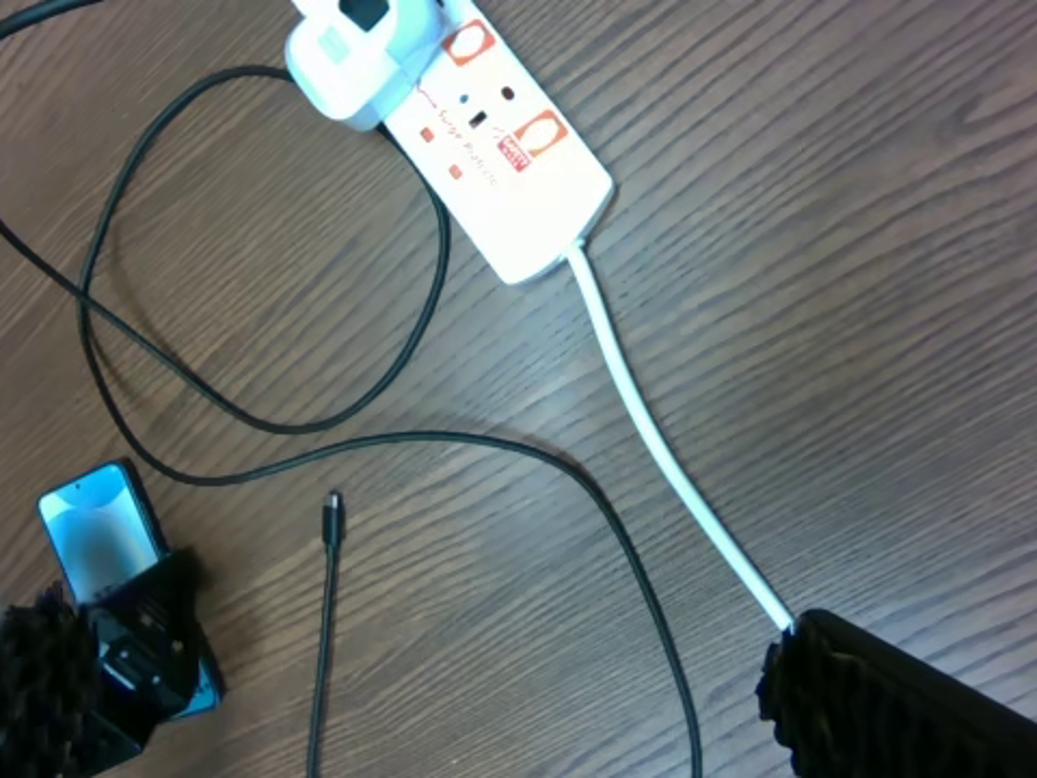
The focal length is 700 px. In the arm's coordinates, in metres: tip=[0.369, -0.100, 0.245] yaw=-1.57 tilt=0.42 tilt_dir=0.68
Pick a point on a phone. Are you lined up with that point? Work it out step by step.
Phone: pixel (98, 515)
Spot straight below the gripper: (593, 406)
Offset right in the picture ≈ -0.289 m
Offset up in the picture ≈ -0.080 m
Picture right, in the arm's axes = (cos(yaw), sin(yaw)) = (cos(-1.57), sin(-1.57)) = (0.001, -1.000)
Picture up, in the arm's axes = (-sin(yaw), cos(yaw)) = (1.000, 0.001)
Move = offset right * picture right + offset up * picture up = -0.289 * (0.001, -1.000) + (-0.080) * (1.000, 0.001) = (-0.080, 0.289) m
Goal = tip + move = (0.369, -0.100) + (-0.080, 0.289) = (0.289, 0.189) m
Distance to move = sqrt((-0.080)^2 + 0.289^2) = 0.300 m
Lined up (within 0.02 m)? 0.300 >= 0.02, so no
